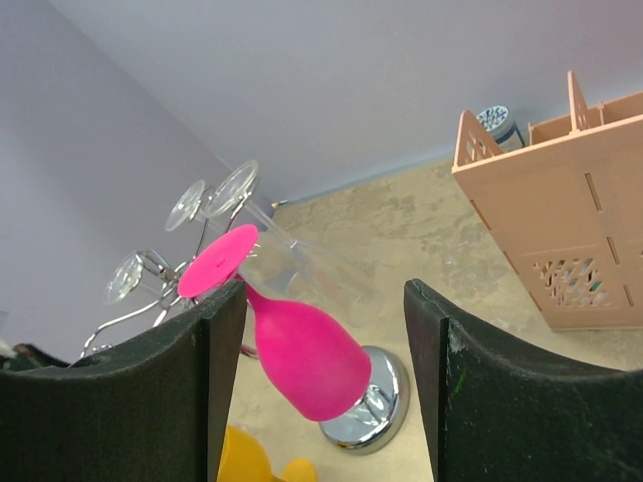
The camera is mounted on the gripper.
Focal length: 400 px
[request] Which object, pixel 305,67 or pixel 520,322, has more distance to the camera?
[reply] pixel 305,67
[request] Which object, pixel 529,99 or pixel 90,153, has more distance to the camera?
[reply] pixel 90,153
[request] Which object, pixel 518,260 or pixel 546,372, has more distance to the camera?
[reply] pixel 518,260
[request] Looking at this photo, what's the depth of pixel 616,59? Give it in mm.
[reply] 557 mm
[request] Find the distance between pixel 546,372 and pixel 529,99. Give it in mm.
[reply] 700 mm
